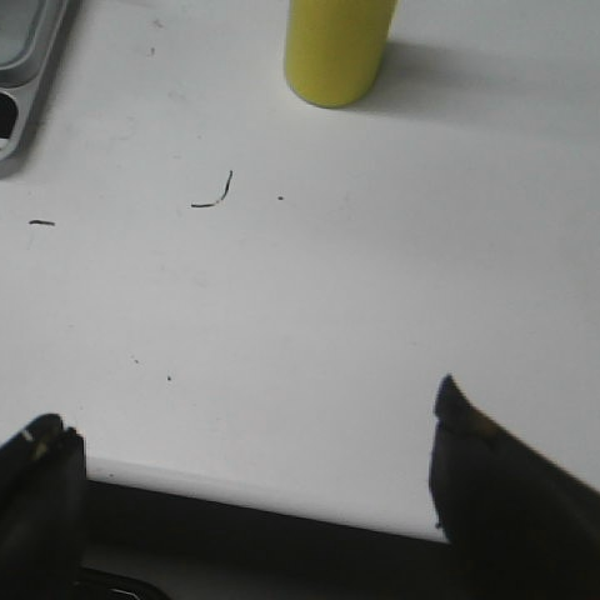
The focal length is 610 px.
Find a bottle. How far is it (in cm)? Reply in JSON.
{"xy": [336, 38], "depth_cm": 35.3}
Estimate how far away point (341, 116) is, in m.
0.410
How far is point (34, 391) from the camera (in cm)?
33.6
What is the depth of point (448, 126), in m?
0.408
